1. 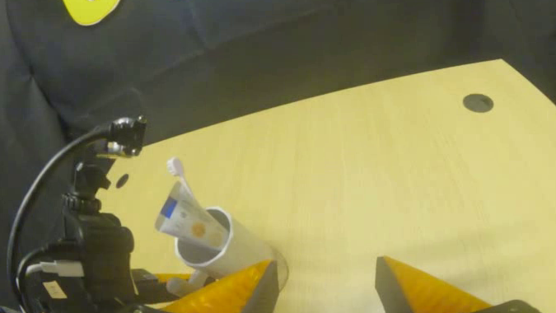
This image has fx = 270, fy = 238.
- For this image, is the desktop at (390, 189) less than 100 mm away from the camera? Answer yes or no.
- no
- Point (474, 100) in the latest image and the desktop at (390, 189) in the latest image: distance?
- approximately 254 mm
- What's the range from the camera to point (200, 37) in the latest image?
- approximately 523 mm
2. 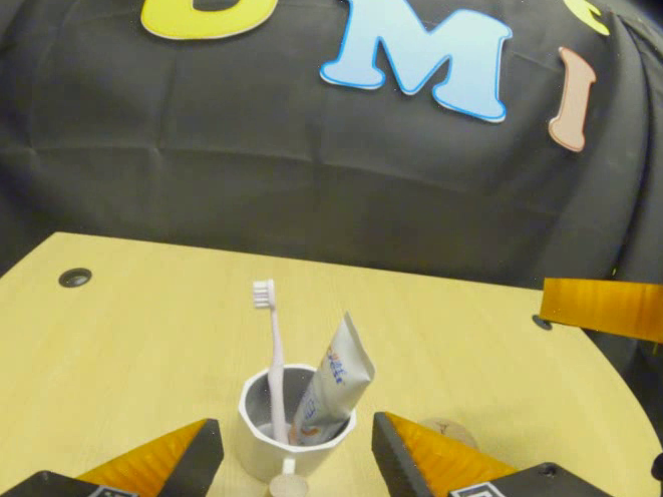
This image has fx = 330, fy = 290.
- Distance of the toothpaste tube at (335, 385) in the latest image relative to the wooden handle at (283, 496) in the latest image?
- approximately 83 mm
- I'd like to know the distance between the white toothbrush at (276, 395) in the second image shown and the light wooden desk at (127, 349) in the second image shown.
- approximately 239 mm
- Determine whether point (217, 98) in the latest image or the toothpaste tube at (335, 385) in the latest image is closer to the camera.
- the toothpaste tube at (335, 385) in the latest image
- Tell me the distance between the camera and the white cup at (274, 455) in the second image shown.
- approximately 167 mm
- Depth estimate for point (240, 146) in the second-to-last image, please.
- approximately 525 mm
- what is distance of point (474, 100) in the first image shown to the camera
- approximately 353 mm
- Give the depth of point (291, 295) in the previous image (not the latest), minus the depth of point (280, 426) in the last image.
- 68 mm
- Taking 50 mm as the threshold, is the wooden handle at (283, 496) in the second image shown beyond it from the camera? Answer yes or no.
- yes
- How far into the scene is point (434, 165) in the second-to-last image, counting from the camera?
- approximately 306 mm
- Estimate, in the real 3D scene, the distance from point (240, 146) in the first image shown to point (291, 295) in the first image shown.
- approximately 342 mm
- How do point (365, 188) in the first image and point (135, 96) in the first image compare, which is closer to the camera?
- point (365, 188) in the first image
